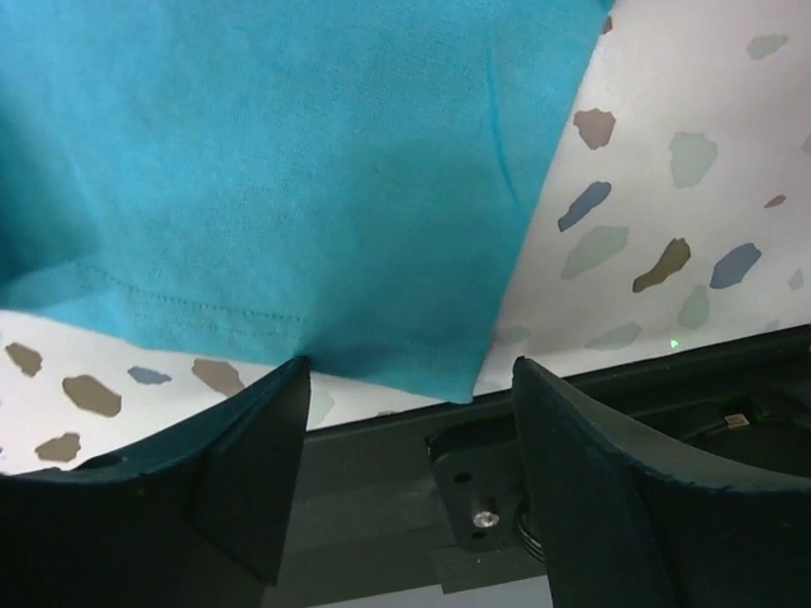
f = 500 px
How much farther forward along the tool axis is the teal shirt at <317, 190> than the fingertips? 1.7 centimetres more.
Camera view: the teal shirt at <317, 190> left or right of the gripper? Left, that's it.
